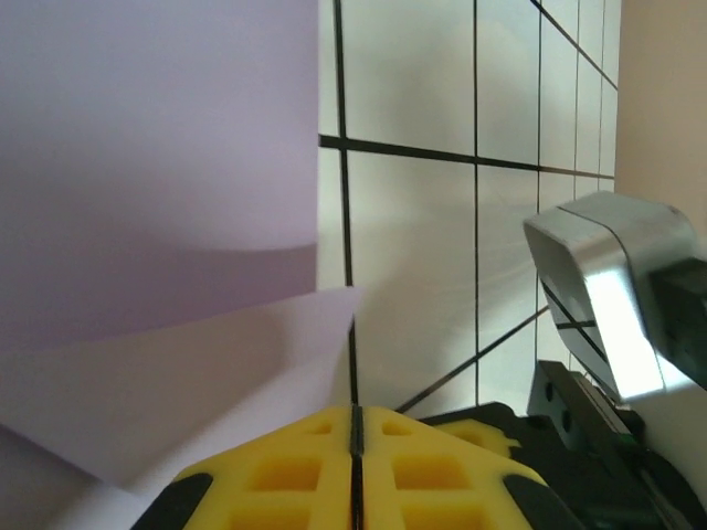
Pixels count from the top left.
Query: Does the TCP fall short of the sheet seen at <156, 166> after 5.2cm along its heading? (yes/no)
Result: No
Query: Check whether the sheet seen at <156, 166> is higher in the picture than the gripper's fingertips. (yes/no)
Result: Yes
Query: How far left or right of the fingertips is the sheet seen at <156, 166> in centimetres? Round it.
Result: Left 4cm
